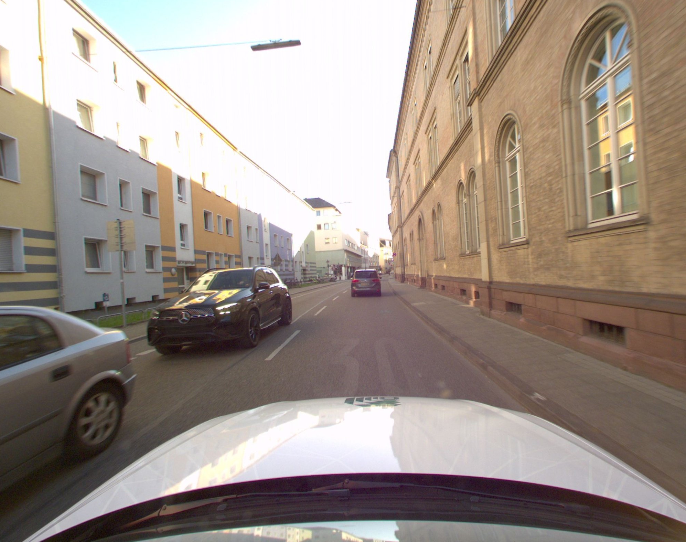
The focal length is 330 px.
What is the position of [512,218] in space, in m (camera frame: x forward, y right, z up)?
(7.68, 4.08, 1.23)

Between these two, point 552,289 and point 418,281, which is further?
point 418,281

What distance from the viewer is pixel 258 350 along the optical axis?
681cm

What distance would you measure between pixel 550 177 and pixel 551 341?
2759mm

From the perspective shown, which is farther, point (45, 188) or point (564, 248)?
point (45, 188)

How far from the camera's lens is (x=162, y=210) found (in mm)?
18469

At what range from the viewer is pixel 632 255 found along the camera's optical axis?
3.77m

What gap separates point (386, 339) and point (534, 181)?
14.1 ft

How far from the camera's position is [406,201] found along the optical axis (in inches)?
1182

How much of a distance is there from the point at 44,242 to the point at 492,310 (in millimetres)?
14402

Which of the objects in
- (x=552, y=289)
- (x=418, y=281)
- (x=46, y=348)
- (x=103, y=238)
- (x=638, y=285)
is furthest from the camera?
(x=418, y=281)

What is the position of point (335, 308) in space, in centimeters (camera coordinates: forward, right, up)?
(1344, -24, -149)

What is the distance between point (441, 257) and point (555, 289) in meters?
11.2

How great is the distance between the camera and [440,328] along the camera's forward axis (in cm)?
776

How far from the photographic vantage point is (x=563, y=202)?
514 cm

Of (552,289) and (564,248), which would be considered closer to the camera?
(564,248)

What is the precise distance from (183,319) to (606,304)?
6.83 metres

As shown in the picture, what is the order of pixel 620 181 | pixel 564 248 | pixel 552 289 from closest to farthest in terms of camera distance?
pixel 620 181
pixel 564 248
pixel 552 289

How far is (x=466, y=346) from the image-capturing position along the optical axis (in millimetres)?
5850

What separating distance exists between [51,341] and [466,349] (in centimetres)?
540

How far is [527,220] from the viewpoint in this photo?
6362mm

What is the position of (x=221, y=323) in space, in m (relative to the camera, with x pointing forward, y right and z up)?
(6.51, -2.27, -0.99)

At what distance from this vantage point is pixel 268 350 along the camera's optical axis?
6.70m
